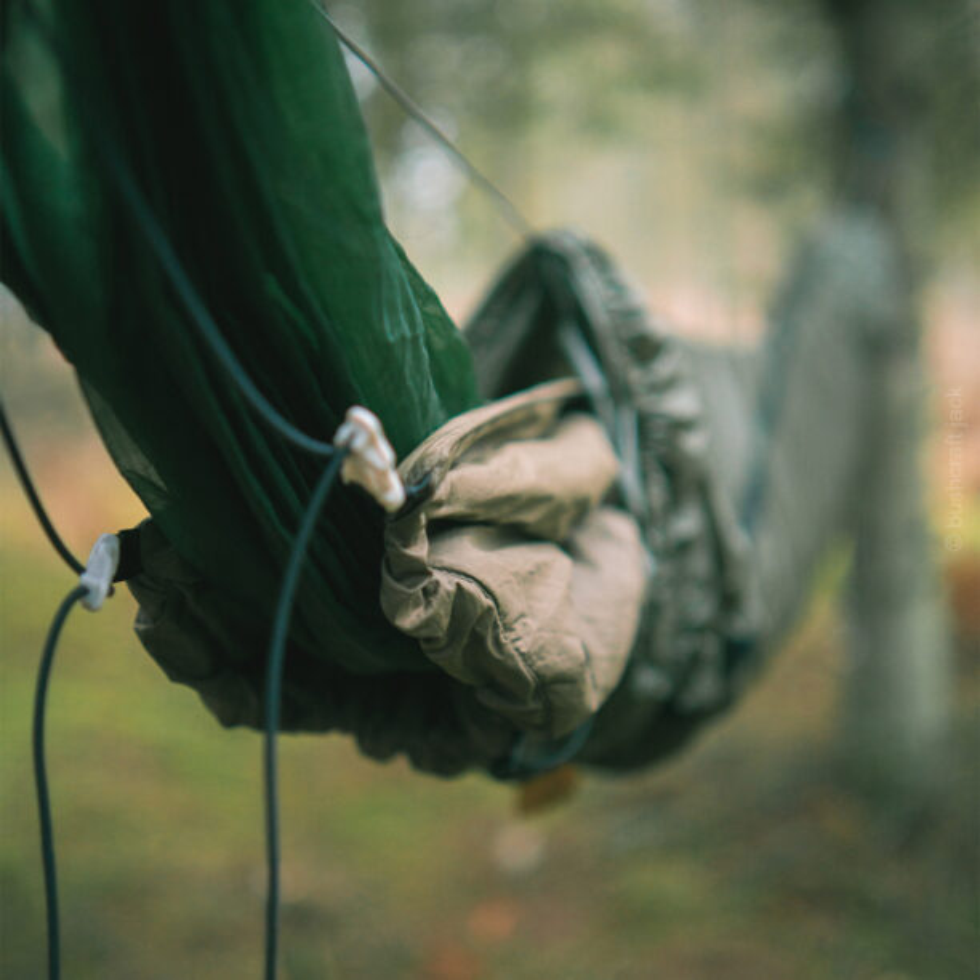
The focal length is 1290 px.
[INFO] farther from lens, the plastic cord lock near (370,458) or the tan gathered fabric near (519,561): the tan gathered fabric
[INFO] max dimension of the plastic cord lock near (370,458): 4.3 centimetres
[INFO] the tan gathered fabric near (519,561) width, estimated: 11.8 centimetres
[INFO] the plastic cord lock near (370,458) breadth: 2.1 centimetres
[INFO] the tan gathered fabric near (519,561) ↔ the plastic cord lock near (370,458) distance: 11.3 centimetres
